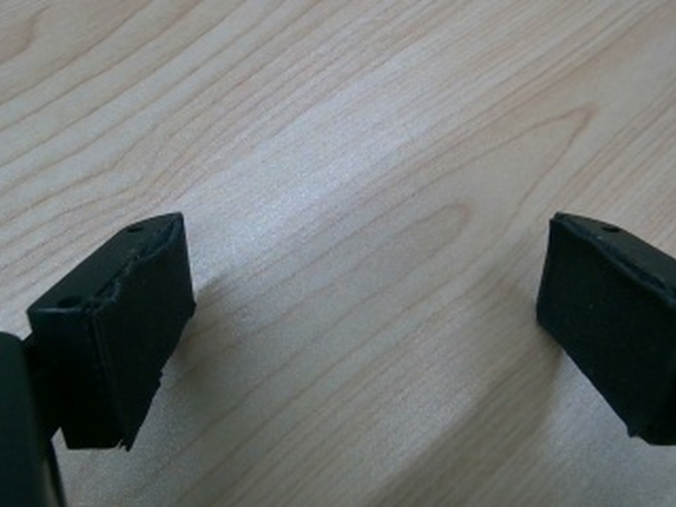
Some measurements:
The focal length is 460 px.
Which has the larger depth value, the surface at (341, 184) or the surface at (605, 43)? the surface at (605, 43)
depth from camera for the surface at (197, 174) 11.7 centimeters
How far apart, point to point, are the surface at (94, 465) and the surface at (341, 184)? 8.2 centimeters
Let me know whether the surface at (94, 465) is farther from the camera than 5.3 centimeters. yes
Say the depth of the surface at (20, 64). 13.1 centimeters
Estimate the camera's range to the surface at (630, 203). 11.5 centimeters
What distance is the surface at (533, 110) from the camera at? 12.7 centimeters
